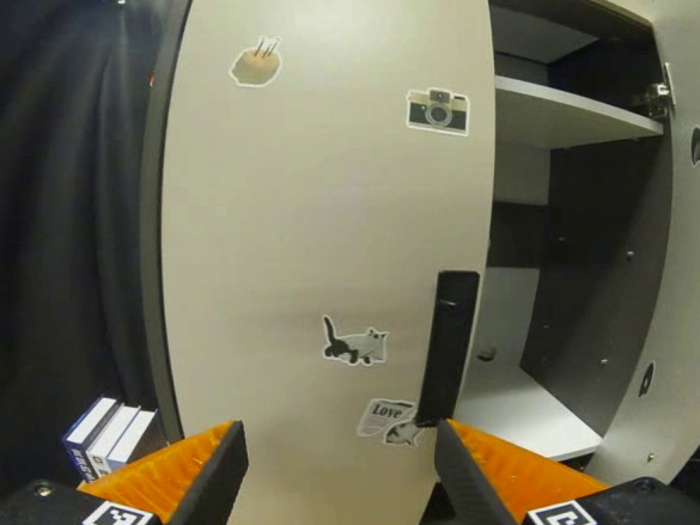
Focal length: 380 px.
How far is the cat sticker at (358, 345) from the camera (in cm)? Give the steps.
Real size ≈ 5.0 cm
Opposite edges: (325, 337), (386, 352)
Size in pixels = √((386 − 325)² + (352 − 337)²) = 63 px
Distance = focal length × real size ÷ size in pixels = 380 × 5.0 ÷ 63 = 30.2 cm
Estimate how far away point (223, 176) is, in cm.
25.9
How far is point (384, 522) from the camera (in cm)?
34.6
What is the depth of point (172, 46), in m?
0.232
